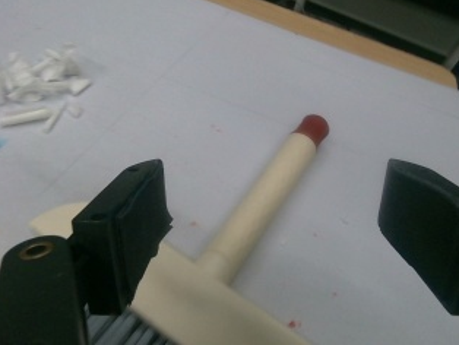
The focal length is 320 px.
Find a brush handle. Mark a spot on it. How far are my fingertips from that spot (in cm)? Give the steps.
Where the fingertips would meet: pixel (273, 187), depth: about 11.2 cm
Brush handle: pixel (224, 256), depth: about 17.1 cm
Ahead = object depth - fingertip depth = 17.1 - 11.2 = 5.9 cm
Right of the fingertips: about -2.1 cm
Down from the fingertips: about 4.0 cm
Total distance = sqrt(ahead^2 + right^2 + down^2) = sqrt(5.9^2 + (-2.1)^2 + 4.0^2) = 7.4 cm
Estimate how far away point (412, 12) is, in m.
1.402
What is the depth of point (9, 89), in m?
0.220
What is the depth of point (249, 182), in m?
0.211
